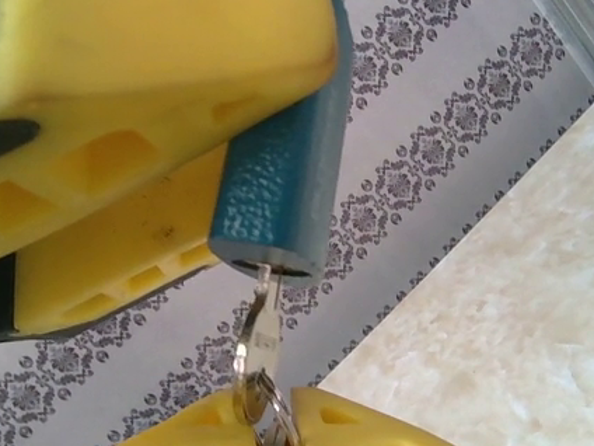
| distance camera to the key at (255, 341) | 7.8 centimetres. |
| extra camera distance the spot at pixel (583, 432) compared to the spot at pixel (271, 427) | 27.4 centimetres. |
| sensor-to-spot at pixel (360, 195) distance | 67.0 centimetres. |
